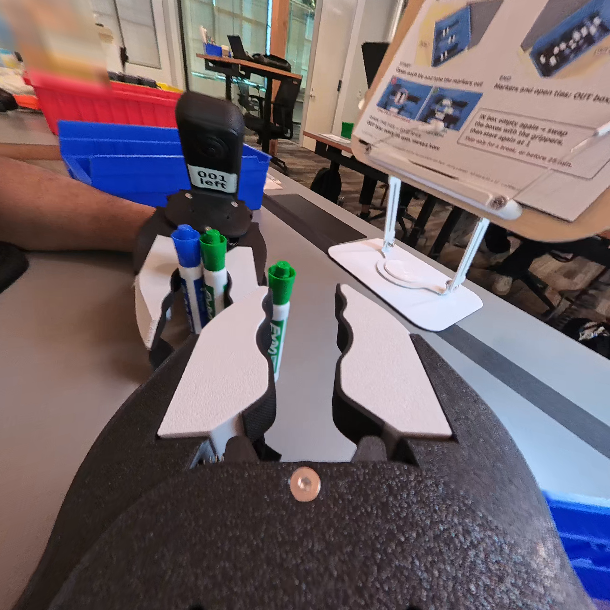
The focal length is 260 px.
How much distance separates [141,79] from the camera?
0.826 m

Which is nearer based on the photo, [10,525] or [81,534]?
[81,534]

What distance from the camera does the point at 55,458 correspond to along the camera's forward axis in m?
0.165

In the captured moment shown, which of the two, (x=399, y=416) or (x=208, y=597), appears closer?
(x=208, y=597)

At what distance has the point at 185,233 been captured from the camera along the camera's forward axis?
176 mm

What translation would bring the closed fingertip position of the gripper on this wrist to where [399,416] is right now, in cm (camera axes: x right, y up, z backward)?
(2.5, -3.7, 7.8)

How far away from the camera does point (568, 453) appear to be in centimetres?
23.1

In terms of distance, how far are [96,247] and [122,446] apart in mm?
353

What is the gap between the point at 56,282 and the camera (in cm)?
28.3

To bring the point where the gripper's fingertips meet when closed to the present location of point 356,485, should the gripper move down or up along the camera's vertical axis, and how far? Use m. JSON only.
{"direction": "down", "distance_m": 0.043}

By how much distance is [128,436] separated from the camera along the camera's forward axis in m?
0.061

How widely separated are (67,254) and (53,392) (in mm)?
210

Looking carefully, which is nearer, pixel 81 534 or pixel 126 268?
pixel 81 534

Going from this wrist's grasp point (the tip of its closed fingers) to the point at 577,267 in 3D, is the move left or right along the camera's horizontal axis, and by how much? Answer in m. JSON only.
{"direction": "right", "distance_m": 2.942}

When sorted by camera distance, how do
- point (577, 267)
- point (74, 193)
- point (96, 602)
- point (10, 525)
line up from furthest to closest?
point (577, 267) > point (74, 193) > point (10, 525) > point (96, 602)

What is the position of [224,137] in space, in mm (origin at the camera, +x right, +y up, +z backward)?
(-57, 118, -179)

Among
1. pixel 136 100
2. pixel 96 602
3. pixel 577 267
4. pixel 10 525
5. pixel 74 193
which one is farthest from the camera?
pixel 577 267

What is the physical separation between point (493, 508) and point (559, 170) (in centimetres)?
29.3

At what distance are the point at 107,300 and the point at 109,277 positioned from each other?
0.045m

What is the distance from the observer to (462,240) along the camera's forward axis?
2.617 metres

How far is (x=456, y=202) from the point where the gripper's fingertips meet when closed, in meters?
0.250

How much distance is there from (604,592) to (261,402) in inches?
9.63

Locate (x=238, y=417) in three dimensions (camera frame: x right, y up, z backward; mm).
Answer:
(-17, -29, -66)

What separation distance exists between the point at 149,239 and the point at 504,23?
1.299 ft

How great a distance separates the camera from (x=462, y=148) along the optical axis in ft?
0.907

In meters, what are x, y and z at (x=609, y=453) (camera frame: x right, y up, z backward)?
(0.283, -0.139, -0.238)

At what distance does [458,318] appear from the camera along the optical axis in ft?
1.172
